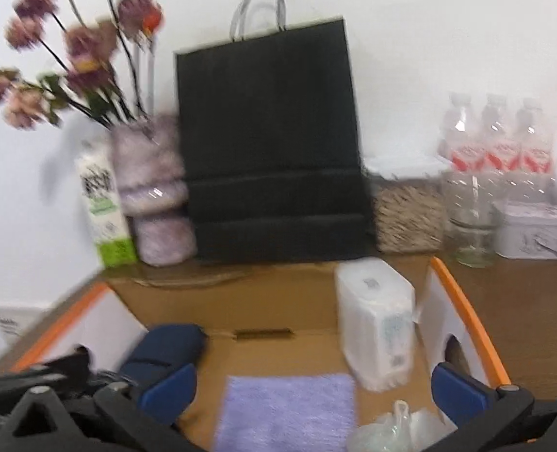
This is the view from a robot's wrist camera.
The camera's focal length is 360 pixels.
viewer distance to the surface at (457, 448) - 53 mm
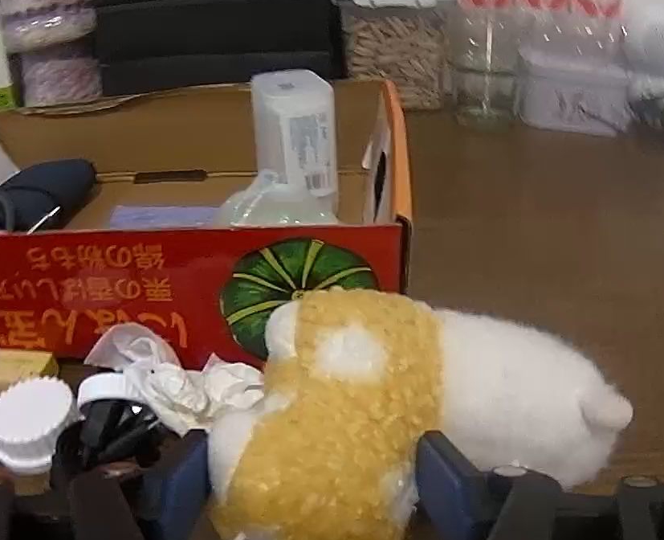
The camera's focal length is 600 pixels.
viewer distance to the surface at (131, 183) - 447 mm
